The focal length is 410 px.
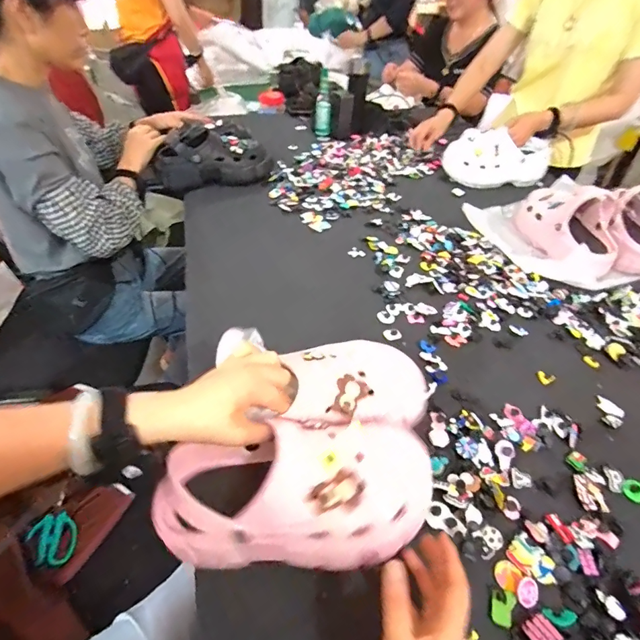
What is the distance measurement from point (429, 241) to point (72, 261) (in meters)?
0.802

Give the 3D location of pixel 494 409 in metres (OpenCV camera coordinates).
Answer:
(0.236, 0.121, 0.558)

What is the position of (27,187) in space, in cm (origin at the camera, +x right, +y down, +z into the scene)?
(-55.5, -25.2, 78.4)

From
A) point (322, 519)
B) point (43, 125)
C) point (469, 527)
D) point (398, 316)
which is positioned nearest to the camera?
point (322, 519)

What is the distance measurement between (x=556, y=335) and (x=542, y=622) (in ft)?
1.424

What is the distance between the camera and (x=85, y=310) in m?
1.032

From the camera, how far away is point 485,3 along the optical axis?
1.605 m

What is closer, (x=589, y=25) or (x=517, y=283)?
(x=517, y=283)

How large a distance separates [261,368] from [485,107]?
1893mm

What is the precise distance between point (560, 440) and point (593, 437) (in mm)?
52

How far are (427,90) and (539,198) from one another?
1.026 metres

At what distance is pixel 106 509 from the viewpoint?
75.8cm

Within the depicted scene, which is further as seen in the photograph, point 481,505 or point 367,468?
point 481,505

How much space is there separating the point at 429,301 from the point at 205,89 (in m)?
1.787

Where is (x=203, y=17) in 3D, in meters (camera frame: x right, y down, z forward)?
(-0.591, -1.530, 2.091)

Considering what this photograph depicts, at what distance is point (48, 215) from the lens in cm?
81.9

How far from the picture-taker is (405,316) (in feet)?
2.273

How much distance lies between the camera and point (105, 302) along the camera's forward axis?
1.047 meters

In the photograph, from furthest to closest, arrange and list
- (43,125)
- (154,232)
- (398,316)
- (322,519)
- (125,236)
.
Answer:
(154,232) → (125,236) → (43,125) → (398,316) → (322,519)

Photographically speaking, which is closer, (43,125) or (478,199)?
(43,125)

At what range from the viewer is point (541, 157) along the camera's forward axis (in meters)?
1.054

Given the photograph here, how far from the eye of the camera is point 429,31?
2.164 m

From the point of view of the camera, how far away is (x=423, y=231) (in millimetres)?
880
